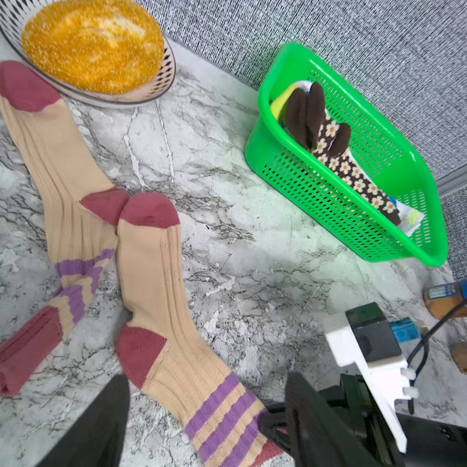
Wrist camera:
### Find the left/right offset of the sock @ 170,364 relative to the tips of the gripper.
Looks like 1.2 in to the left.

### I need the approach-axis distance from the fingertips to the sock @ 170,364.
4.1 in along the approach axis.

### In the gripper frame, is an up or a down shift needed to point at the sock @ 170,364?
It's down in the gripper's frame.

